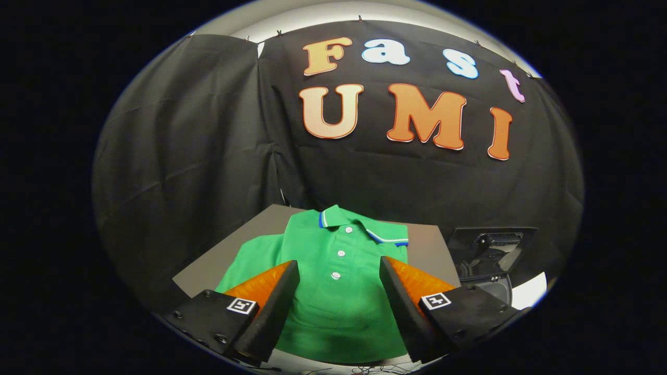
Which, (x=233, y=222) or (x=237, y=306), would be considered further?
(x=233, y=222)

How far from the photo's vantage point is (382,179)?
2.798ft

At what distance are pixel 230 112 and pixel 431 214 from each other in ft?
4.105

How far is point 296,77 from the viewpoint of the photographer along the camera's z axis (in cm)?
73.8

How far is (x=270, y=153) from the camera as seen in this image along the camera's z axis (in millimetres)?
960

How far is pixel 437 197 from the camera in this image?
2.573ft

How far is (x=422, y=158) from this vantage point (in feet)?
2.418

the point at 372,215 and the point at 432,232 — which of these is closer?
the point at 432,232

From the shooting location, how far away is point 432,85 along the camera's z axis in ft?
1.821

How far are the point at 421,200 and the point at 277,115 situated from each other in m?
0.995

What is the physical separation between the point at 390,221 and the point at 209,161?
1031 millimetres

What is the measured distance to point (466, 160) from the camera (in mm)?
655

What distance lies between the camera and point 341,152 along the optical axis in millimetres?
871

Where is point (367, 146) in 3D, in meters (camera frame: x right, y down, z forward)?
(0.145, -0.276, 0.806)

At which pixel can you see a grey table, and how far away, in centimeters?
[424,248], 26.1 centimeters

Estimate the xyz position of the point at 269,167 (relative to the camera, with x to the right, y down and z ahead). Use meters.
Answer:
(-0.422, -0.187, 0.975)

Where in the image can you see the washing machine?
(487,255)

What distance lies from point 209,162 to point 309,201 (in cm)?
69.3

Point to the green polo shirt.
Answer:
(338,291)

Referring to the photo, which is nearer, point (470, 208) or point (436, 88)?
point (436, 88)
